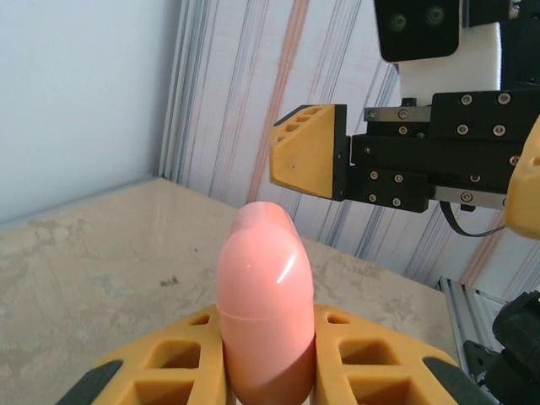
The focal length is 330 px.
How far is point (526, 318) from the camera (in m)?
0.38
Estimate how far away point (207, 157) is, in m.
0.86
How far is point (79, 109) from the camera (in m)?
0.66
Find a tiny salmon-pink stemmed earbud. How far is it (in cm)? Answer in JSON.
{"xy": [265, 280], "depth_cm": 6.3}
